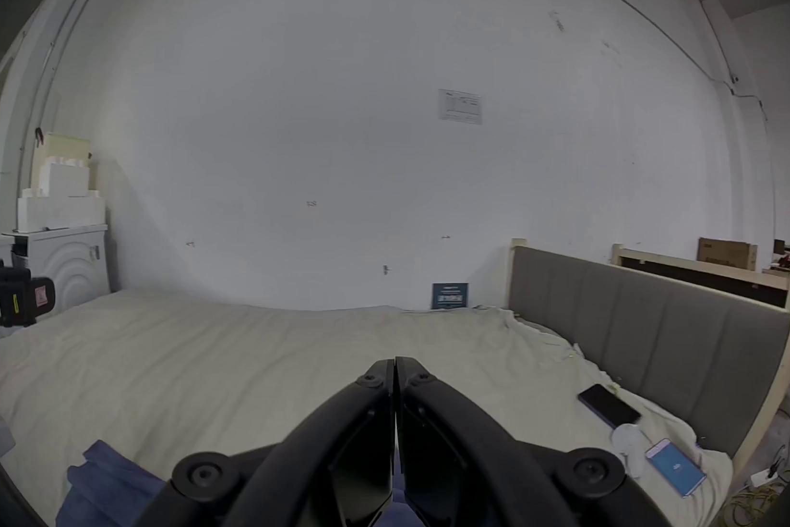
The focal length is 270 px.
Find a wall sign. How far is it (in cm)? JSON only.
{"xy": [446, 294], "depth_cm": 126.4}
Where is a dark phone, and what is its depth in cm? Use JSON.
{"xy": [599, 399], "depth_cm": 45.7}
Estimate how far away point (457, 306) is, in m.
1.28
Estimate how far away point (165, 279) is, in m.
1.08
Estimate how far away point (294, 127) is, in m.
1.11
